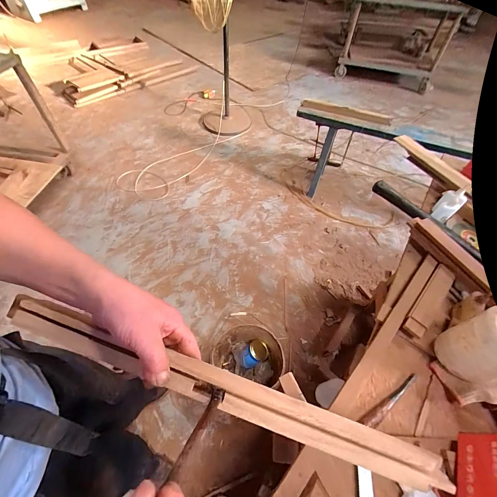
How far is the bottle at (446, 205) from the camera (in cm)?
71.0
